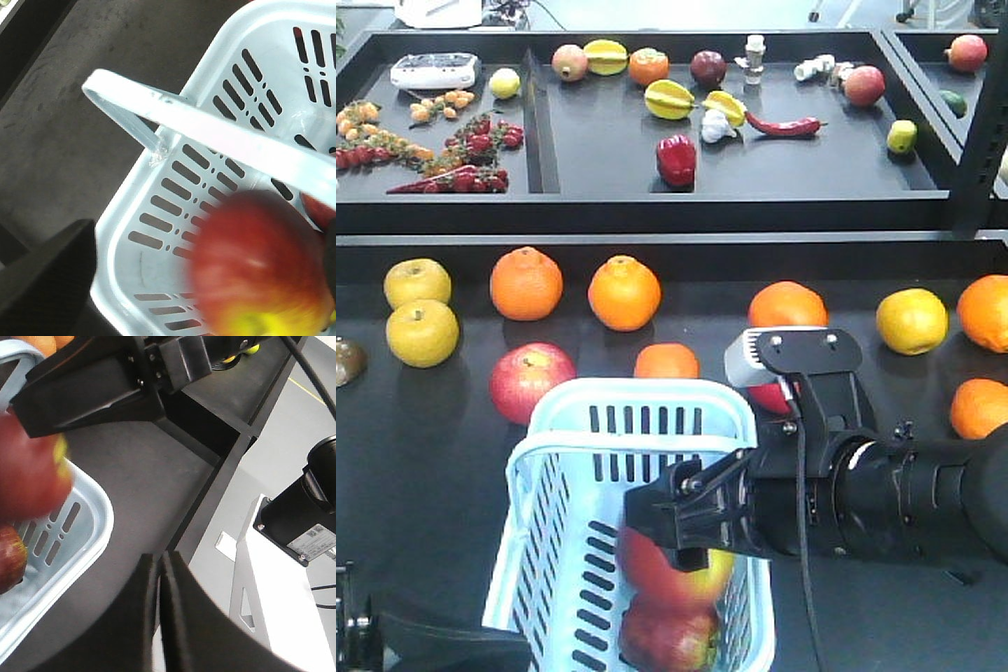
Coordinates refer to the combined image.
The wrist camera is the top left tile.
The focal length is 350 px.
(1) Which way is the flat handle at (268, 162) from the hand, and how far along each of the hand's axes?
(a) 2.0 centimeters right / 2.6 centimeters down / 1.4 centimeters forward
(b) 2.0 centimeters right / 2.6 centimeters up / 1.4 centimeters forward
Solution: (b)
(2) up/down in my cam frame to face the blurred dark red apple at (258, 269)
(a) down
(b) up
Solution: (a)
(3) Which way should I jog the tool to line it up with the blurred dark red apple at (258, 269), left or right?
(a) right
(b) left
Solution: (a)
